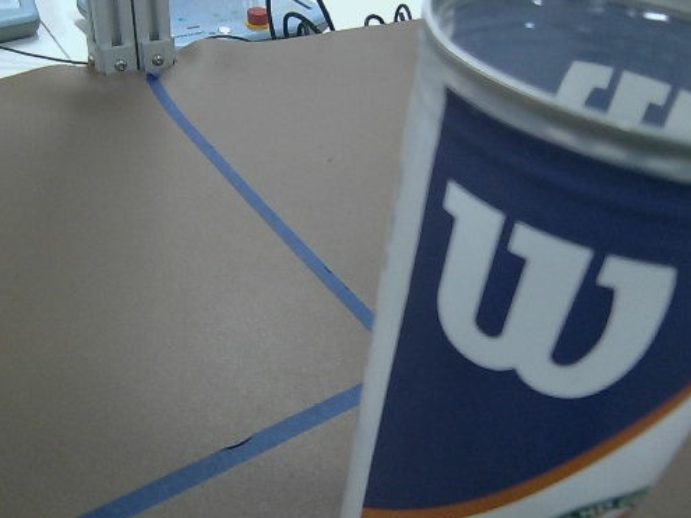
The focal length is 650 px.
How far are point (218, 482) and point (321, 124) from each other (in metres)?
0.319

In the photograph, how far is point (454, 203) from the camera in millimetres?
106

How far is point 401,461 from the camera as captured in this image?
14.9 cm

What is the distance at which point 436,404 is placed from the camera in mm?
131

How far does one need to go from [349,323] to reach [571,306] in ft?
0.818

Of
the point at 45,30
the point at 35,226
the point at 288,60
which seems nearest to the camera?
the point at 35,226

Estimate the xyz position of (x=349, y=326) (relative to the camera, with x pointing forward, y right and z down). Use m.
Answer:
(0.346, 0.002, 0.036)

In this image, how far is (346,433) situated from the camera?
29.4 cm

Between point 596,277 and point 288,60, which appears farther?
point 288,60

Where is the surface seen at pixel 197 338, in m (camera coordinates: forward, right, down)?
(0.328, -0.075, 0.040)

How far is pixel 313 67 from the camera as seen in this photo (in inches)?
23.60

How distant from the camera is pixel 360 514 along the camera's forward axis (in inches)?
7.02

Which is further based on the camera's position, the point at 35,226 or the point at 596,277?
the point at 35,226

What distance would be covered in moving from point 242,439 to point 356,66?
42.2 centimetres

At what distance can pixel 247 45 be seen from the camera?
62.4 cm

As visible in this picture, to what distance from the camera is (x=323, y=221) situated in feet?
1.365

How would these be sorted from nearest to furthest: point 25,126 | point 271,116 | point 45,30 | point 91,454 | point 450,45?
1. point 450,45
2. point 91,454
3. point 25,126
4. point 271,116
5. point 45,30

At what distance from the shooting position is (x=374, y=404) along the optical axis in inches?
6.05

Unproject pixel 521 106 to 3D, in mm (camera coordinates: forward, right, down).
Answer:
(88, 24, -21)

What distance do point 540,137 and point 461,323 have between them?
0.039 m

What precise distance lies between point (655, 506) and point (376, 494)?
0.578ft

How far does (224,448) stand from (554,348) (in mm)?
205

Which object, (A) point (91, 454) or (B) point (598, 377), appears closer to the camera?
(B) point (598, 377)
